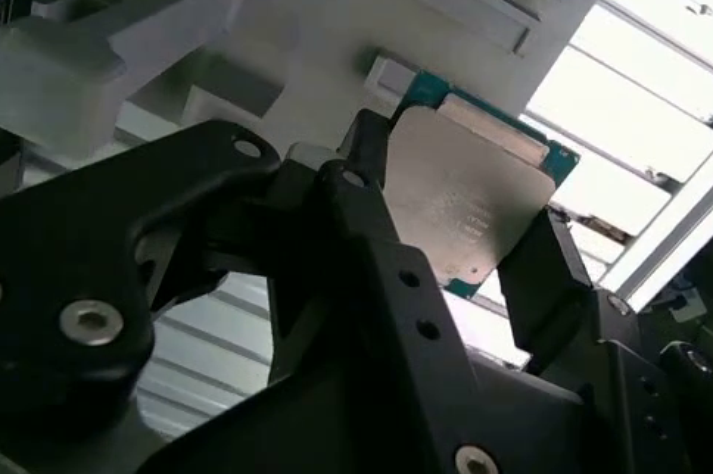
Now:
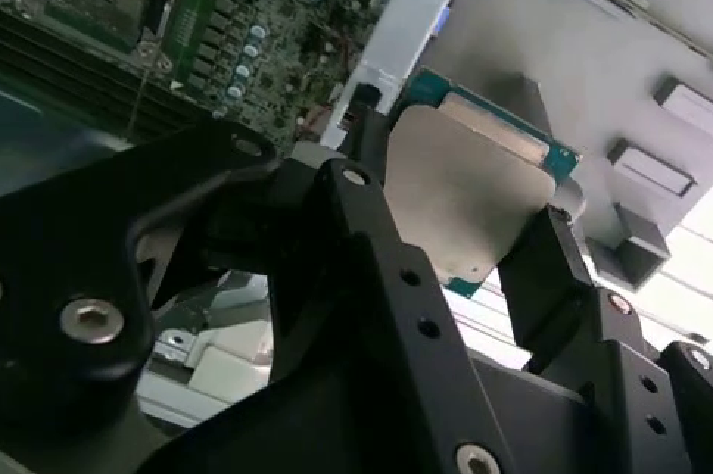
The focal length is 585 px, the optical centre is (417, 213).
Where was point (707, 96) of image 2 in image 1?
out of view
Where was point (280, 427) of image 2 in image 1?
on the gripper
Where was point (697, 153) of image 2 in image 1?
[483, 68]
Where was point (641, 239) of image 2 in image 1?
hidden
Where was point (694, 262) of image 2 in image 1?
hidden
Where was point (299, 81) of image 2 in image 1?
out of view
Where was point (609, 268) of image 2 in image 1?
hidden
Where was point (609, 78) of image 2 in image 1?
out of view
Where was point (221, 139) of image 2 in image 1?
on the gripper
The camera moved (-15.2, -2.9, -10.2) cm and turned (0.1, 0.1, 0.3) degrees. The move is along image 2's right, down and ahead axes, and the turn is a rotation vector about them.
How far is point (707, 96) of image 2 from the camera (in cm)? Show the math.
In image 1: out of view, so can't triangulate
Depth ≈ 35.9 cm
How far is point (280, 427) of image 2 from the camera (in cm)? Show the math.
In image 1: it moves with the camera, so can't triangulate
Depth ≈ 6.5 cm
